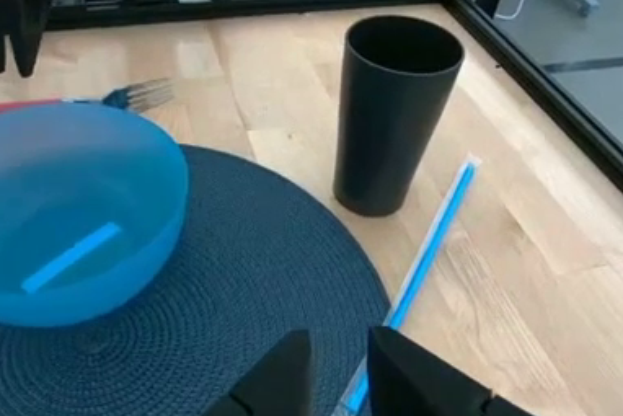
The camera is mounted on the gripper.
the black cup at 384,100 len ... 14.1 cm.
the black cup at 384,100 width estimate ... 6.5 cm.
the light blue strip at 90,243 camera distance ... 37.5 cm.
